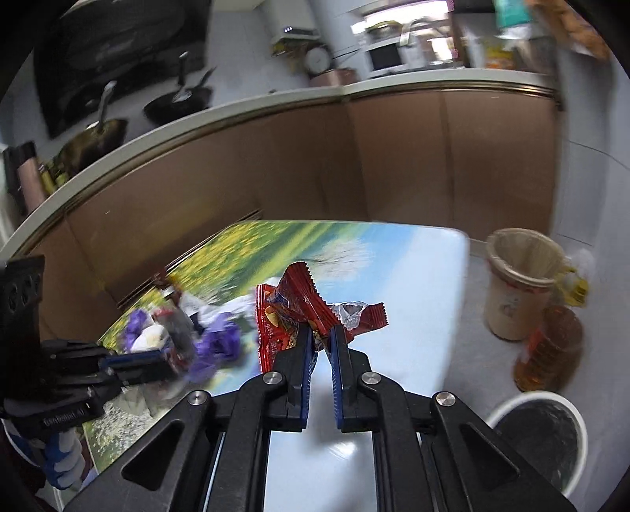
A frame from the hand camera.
1. What is the distance between the camera and the red snack wrapper at (299, 311)? Roughly is fine.
12cm
2. depth of the point at (317, 385)
Roughly is fine.
21cm
3. how far away is the table at (414, 315) from the camera in this shot
Roughly is fine.
25cm
4. How far away from the viewer does the point at (371, 271) sit? Roughly is fine.
33cm
5. Depth reading at the point at (264, 165)? Roughly is fine.
77cm
